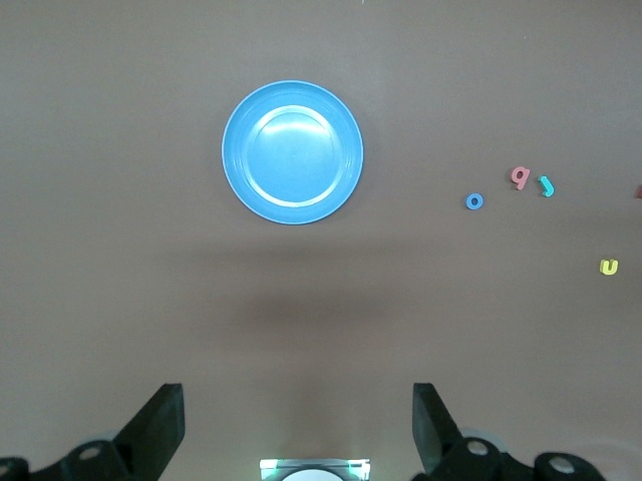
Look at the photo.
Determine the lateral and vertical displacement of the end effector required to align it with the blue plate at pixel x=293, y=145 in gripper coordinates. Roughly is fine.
The sideways and vertical offset from the gripper's axis to the blue plate at pixel x=293, y=145 is 0.03 m to the left and 0.17 m up.
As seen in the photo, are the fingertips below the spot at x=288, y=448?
No.
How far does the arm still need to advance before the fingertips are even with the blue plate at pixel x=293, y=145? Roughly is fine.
Still 0.41 m.
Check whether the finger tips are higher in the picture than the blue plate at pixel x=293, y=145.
No.
